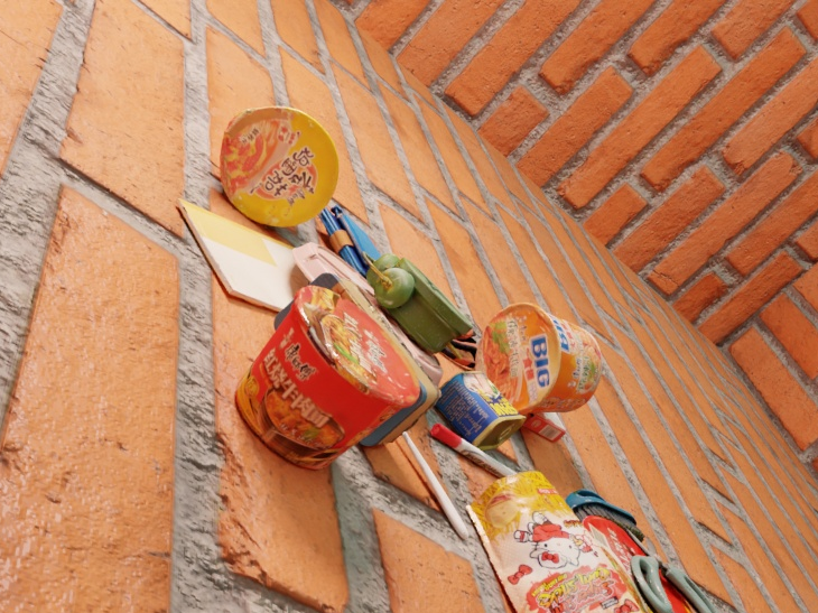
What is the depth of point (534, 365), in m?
1.328
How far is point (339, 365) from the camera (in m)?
0.844
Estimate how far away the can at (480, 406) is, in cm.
124.1
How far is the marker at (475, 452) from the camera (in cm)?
119.0
